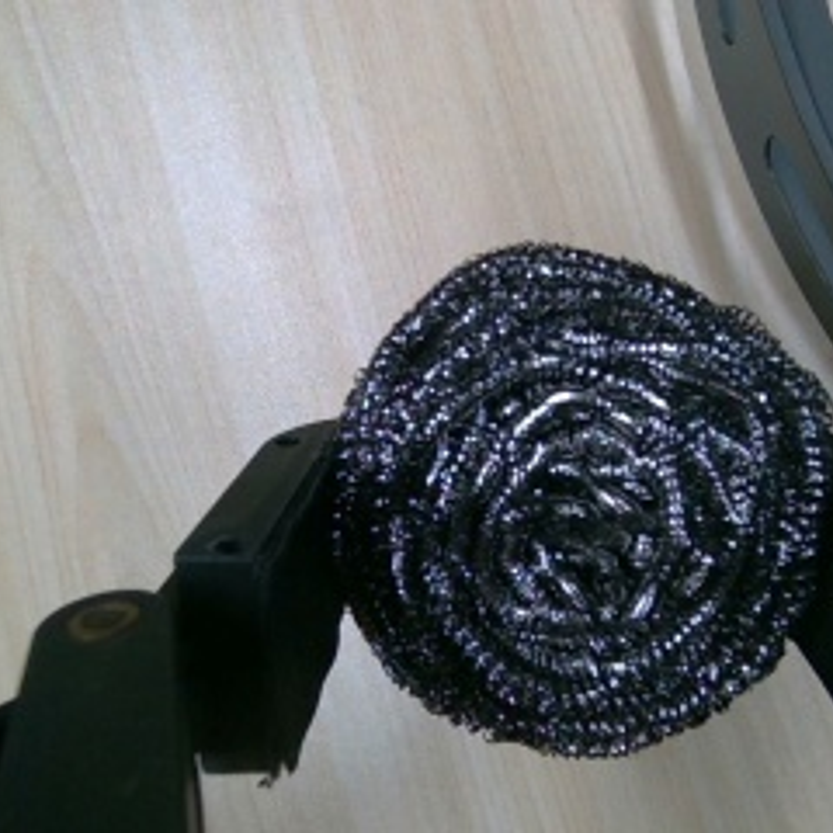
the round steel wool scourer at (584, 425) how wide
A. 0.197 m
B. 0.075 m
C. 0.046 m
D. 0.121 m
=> C. 0.046 m
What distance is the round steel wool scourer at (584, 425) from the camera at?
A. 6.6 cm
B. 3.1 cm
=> A. 6.6 cm
